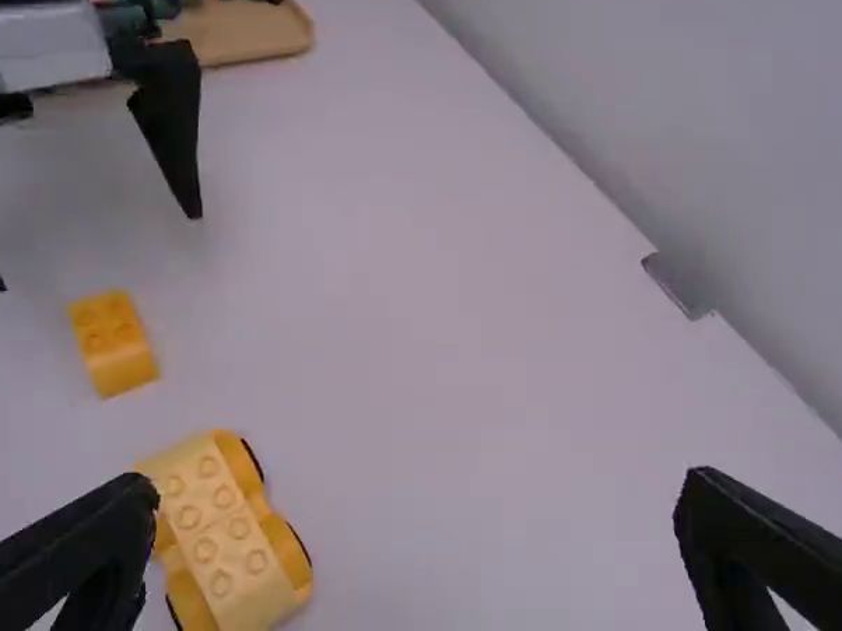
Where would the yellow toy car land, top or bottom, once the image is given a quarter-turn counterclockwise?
bottom

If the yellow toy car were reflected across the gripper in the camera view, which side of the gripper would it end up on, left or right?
right

